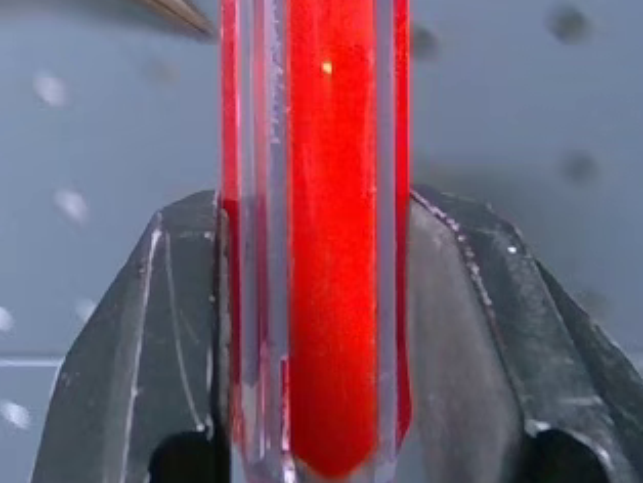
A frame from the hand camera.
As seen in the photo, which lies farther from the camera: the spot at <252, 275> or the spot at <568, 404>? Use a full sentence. Out of the spot at <252, 275> and the spot at <568, 404>, the one further from the camera is the spot at <252, 275>.
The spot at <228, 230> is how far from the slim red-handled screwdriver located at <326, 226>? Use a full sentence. distance from the slim red-handled screwdriver located at <326, 226> to the spot at <228, 230> is roughly 1.3 centimeters
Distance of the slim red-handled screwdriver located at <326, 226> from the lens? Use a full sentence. From the viewpoint of this photo, the slim red-handled screwdriver located at <326, 226> is 9.3 centimeters away.
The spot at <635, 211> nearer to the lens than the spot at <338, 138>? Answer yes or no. No
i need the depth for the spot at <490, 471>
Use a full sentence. The distance from the camera to the spot at <490, 471> is 7.3 centimeters.
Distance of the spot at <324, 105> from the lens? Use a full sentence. Along the camera's viewing axis, the spot at <324, 105> is 9.0 centimeters out.
